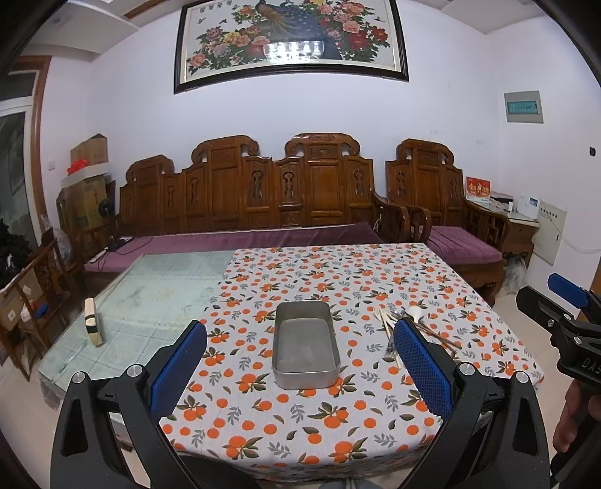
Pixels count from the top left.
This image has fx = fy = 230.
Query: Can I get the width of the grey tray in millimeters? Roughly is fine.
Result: Looks like 136 mm.
